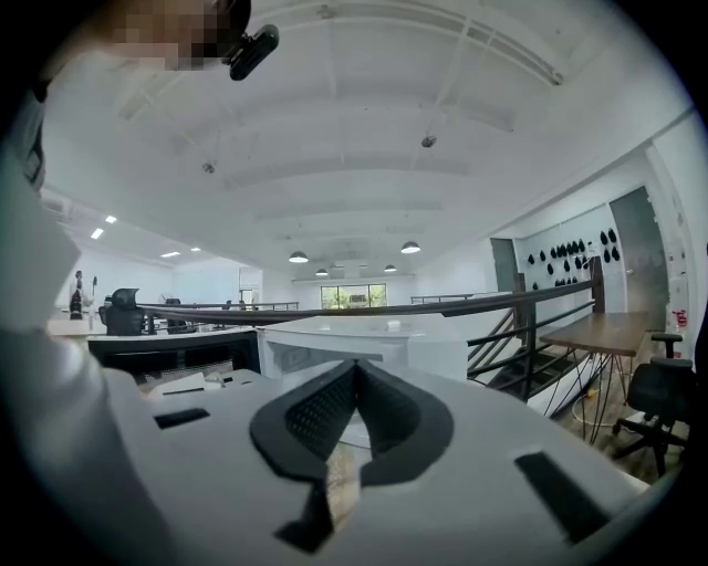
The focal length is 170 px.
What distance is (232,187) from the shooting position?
9.685ft

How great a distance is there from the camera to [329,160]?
2807 millimetres

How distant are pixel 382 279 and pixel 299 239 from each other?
361.3 centimetres

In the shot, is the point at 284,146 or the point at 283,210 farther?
the point at 283,210

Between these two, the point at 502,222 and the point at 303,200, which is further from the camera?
the point at 303,200

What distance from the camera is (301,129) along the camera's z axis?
205.1 centimetres

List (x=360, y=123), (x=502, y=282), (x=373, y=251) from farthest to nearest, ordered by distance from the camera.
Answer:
(x=373, y=251), (x=502, y=282), (x=360, y=123)

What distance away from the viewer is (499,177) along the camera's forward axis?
2.133 metres

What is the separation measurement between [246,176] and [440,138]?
12.448 ft

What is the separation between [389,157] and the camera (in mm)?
2756

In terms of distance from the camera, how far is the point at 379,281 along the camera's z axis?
6927 mm

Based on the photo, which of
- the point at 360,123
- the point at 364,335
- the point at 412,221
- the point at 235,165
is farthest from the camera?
the point at 412,221

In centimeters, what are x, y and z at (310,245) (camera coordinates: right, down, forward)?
(-166.4, -117.2, 597.0)

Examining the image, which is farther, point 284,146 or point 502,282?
point 502,282

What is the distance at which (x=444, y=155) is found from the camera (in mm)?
2554

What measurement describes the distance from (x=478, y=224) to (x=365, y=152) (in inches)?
108.29

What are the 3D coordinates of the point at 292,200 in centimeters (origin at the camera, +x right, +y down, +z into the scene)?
(-156.4, -192.0, 379.8)

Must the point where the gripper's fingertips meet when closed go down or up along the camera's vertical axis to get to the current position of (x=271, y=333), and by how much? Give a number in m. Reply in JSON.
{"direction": "down", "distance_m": 0.074}

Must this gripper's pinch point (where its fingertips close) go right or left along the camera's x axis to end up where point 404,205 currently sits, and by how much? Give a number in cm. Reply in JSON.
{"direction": "right", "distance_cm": 131.6}

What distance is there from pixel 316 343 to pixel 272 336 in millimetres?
120

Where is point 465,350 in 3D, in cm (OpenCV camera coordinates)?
(14.8, 9.9, 19.2)

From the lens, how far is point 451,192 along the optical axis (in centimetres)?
356.9

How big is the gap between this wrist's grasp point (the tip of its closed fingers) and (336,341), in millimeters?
197

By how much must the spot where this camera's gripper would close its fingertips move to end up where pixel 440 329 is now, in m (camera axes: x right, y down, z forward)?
(0.158, 0.040, 0.164)

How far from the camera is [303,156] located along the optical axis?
261.9 centimetres

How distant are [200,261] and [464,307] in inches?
313.02

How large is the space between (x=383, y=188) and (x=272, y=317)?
3787 mm
